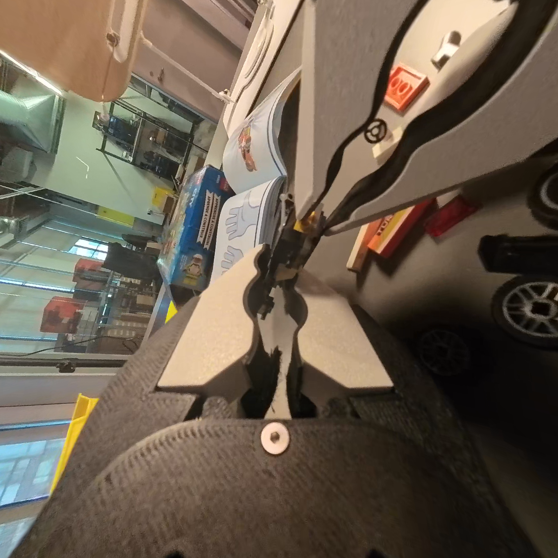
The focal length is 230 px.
Measured from the camera, the closer of the spot at (x=37, y=85) and the red plate seen at (x=404, y=87) is the red plate seen at (x=404, y=87).
The distance between the lens and the grey desk seen at (x=392, y=302) is 4.2 inches.
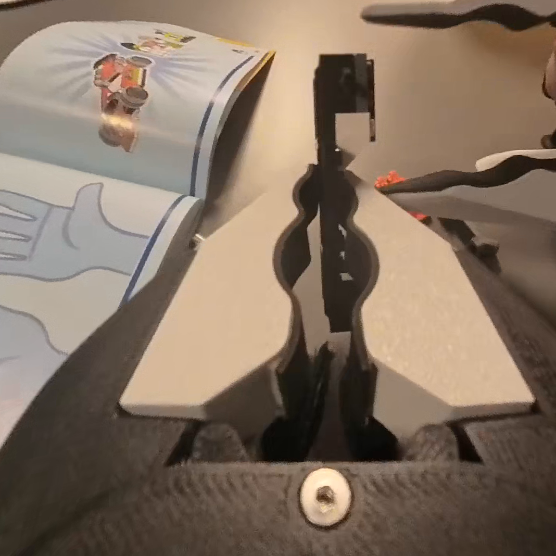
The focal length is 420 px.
Measured from the camera, the closer of the open instruction booklet seen at (x=101, y=117) and the spot at (x=345, y=401) is the spot at (x=345, y=401).
The distance between the lens and the black brick assembly seen at (x=344, y=90) is 4.2 inches.
